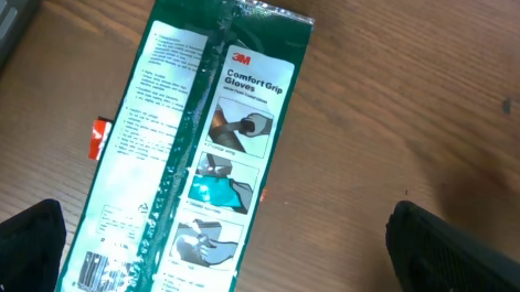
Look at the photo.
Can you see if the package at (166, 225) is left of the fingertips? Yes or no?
yes
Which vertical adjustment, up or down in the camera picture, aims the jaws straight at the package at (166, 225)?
down
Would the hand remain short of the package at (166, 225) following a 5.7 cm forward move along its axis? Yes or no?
yes
